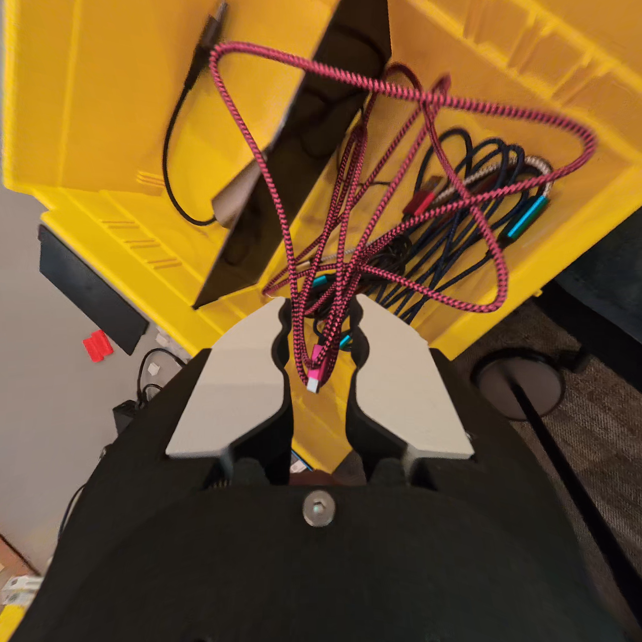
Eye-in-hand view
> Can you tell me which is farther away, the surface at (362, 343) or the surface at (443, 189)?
the surface at (443, 189)
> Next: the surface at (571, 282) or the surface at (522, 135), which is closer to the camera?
the surface at (522, 135)
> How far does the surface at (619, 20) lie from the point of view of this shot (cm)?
7.9 cm
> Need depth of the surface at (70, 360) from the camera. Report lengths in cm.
42.6 cm
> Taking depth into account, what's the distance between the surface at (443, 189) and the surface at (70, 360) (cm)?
55.8 cm
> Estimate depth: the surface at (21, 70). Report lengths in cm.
14.7 cm
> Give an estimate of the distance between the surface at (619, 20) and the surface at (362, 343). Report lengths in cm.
12.2 cm
